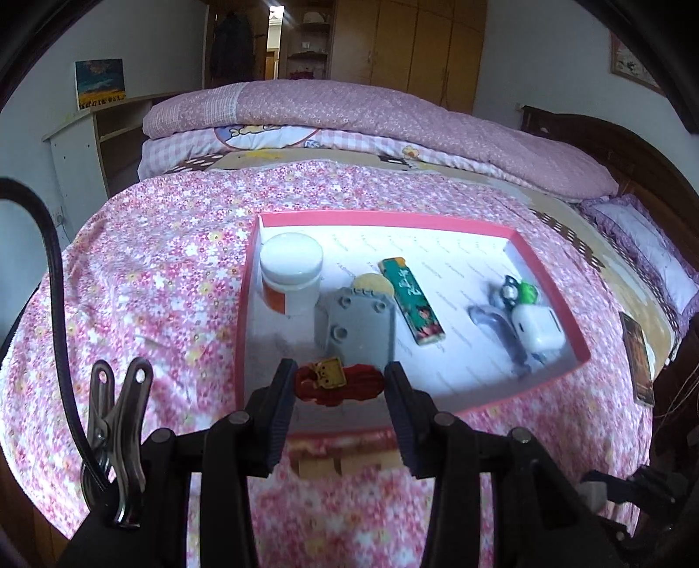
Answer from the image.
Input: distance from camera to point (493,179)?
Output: 70.0 cm
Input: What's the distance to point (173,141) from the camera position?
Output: 53.5 cm
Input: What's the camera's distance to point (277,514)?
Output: 10.8 cm
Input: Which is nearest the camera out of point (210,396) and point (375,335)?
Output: point (210,396)
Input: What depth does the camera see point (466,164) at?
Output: 68.2 cm
